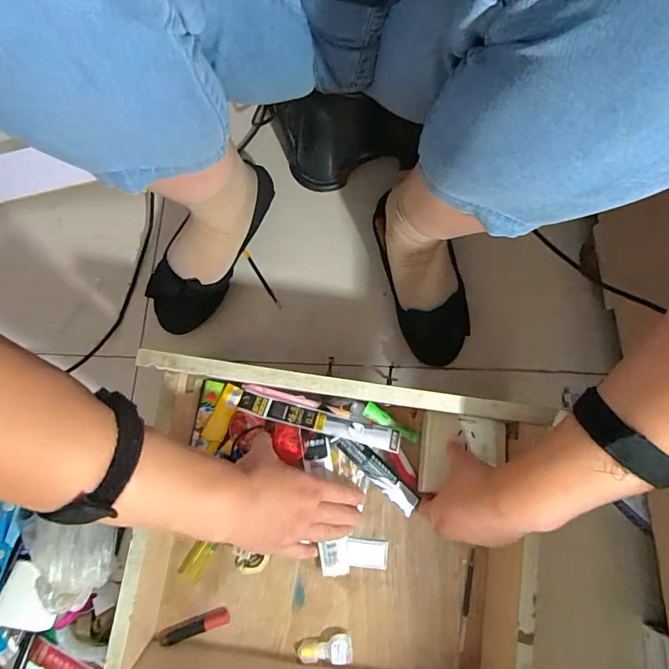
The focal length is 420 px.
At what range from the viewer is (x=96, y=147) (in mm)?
241

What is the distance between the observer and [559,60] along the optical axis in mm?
147

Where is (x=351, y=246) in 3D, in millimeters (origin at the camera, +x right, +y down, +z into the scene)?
(24, -123, 580)

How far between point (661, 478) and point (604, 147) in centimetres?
20.0

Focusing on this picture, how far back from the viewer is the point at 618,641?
18.60 inches

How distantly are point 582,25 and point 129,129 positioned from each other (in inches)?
8.24

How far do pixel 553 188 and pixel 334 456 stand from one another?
12.92 inches

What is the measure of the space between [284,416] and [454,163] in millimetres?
301

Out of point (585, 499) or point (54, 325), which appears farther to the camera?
point (54, 325)

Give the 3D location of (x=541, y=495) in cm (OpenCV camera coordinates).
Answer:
(14.3, 11.2, 28.9)

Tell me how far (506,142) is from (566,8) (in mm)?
53

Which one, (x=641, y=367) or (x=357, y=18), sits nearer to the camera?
(x=641, y=367)

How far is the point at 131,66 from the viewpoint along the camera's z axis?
184 millimetres

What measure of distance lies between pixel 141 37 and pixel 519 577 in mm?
485

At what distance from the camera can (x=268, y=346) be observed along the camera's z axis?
0.543 metres

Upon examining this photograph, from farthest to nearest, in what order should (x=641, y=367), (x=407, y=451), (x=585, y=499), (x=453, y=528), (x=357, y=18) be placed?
(x=407, y=451) → (x=453, y=528) → (x=357, y=18) → (x=585, y=499) → (x=641, y=367)

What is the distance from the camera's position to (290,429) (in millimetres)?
441

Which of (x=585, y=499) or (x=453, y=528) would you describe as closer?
(x=585, y=499)

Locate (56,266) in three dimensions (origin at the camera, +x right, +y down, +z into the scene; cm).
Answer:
(-36.5, -8.9, 54.6)

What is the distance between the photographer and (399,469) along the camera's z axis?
46.5cm

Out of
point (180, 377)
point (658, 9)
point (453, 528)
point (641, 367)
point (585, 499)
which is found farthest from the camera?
point (180, 377)

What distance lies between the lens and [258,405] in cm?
44.7

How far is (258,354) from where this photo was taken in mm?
542
